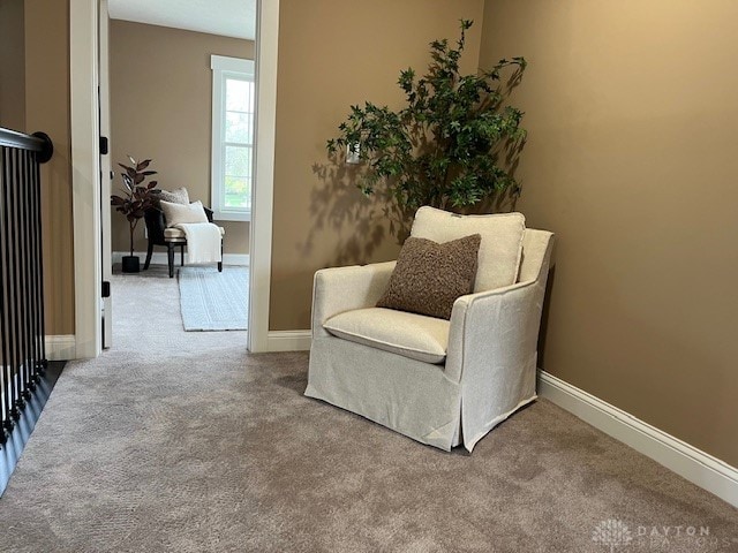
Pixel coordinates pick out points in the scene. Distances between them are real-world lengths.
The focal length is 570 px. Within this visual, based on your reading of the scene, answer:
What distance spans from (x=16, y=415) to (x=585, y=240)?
7.83 feet

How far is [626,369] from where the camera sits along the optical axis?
90.0 inches

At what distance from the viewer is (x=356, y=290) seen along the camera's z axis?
256cm

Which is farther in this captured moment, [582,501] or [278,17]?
[278,17]

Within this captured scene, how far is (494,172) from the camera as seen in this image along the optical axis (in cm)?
299

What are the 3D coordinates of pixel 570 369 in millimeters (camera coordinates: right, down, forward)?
(925, 427, 2598)

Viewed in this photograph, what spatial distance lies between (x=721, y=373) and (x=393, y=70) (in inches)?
86.2

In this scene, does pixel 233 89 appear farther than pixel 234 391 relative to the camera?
Yes

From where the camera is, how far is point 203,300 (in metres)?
4.45

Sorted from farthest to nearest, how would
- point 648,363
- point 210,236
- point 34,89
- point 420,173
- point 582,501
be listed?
point 210,236, point 420,173, point 34,89, point 648,363, point 582,501

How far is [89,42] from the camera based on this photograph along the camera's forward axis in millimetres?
2637

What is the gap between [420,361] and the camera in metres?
2.15

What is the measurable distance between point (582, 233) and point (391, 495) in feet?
4.73

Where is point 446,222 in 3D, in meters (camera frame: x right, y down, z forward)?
(0.37, -0.25, 2.69)

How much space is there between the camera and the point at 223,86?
626 centimetres

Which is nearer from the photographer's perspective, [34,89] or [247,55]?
[34,89]

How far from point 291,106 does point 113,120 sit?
3.80 m

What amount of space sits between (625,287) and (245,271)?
4.41 m

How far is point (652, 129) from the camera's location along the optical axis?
7.09ft

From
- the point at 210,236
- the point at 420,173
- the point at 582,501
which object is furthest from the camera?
the point at 210,236

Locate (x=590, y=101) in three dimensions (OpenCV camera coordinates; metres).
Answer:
(0.97, -0.76, 2.46)

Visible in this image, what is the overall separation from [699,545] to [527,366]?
3.41ft

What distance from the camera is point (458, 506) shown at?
173 centimetres
